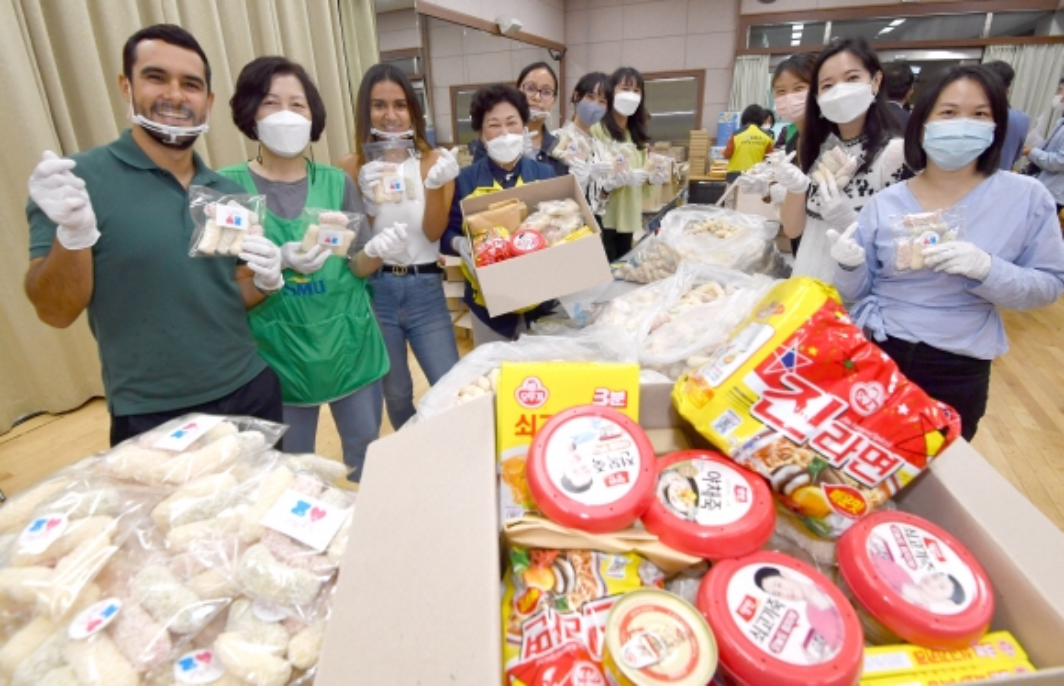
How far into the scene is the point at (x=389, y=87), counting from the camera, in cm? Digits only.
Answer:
131
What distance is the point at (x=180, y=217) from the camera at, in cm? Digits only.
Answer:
93
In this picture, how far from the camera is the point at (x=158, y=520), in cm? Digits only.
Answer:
58
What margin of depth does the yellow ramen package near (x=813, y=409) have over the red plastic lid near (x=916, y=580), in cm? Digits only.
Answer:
8
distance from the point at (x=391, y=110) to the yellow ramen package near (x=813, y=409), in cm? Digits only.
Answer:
106
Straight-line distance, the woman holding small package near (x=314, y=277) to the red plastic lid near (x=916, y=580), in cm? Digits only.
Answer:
100
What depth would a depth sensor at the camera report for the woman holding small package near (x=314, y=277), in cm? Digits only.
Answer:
115
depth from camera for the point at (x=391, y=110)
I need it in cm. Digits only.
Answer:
132
